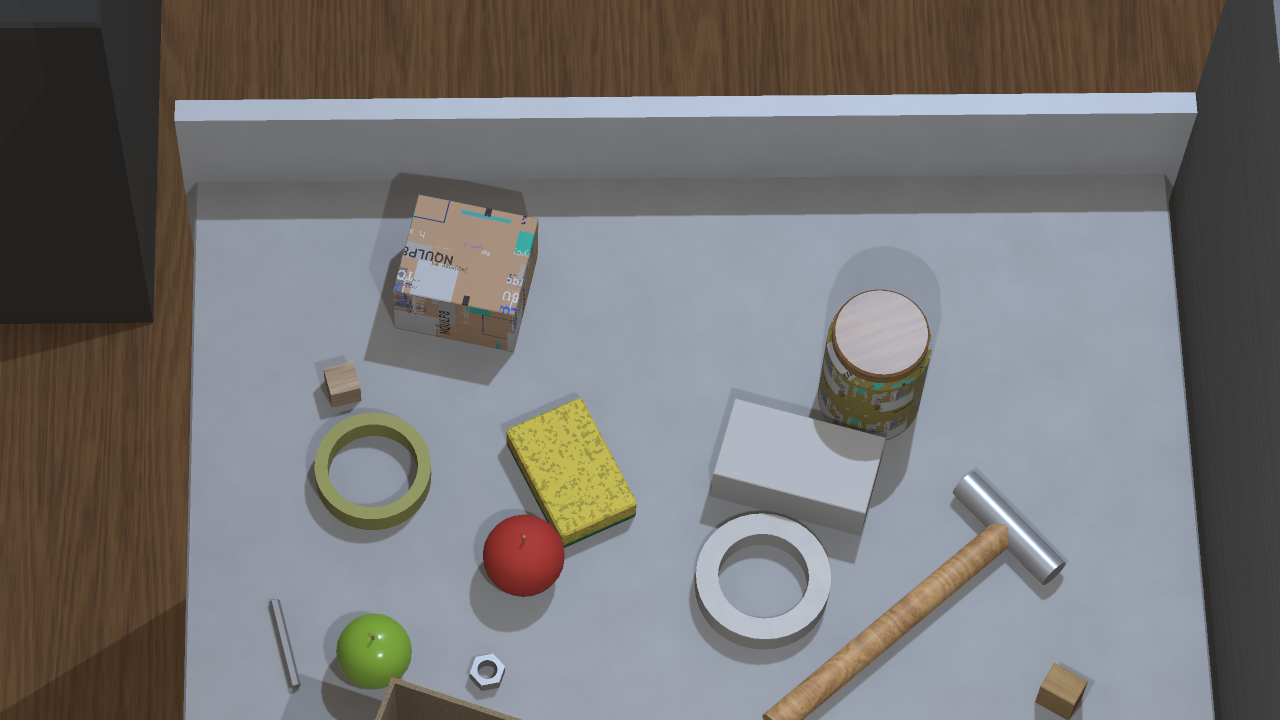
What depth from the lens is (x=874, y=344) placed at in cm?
339.9

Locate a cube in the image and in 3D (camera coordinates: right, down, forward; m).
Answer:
[342,384], at (-0.252, 0.021, 3.486)

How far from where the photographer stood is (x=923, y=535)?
3.472 meters

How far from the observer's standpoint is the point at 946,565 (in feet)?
11.274

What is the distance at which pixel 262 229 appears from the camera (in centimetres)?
357.5

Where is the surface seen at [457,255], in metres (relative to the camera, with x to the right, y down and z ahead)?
(-0.155, -0.089, 3.487)

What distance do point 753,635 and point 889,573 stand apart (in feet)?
0.448

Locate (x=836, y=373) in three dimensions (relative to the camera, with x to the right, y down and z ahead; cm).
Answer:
(16.3, 1.1, 341.7)

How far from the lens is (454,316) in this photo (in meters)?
3.492

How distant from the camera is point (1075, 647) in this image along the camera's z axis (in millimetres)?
3434

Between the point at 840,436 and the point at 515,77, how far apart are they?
1346 millimetres

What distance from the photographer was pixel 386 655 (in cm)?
335.5

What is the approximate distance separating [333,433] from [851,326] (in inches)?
17.63

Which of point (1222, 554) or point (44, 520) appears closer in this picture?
point (1222, 554)

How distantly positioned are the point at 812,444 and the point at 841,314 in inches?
4.65

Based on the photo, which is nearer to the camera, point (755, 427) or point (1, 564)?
point (755, 427)

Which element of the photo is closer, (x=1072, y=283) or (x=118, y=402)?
(x=1072, y=283)

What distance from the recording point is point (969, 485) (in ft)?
11.366
